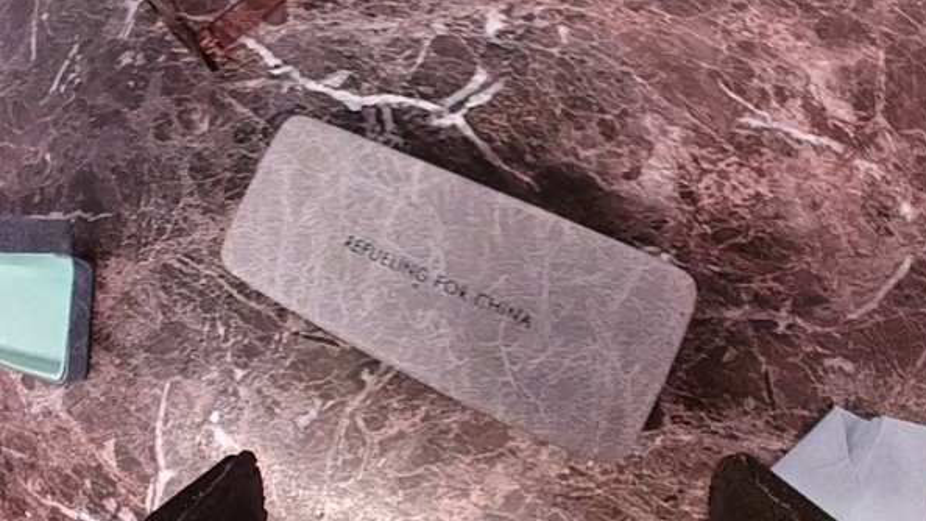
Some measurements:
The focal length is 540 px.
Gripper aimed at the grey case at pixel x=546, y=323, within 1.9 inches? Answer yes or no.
Yes
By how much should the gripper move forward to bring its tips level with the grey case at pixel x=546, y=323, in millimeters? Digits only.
68
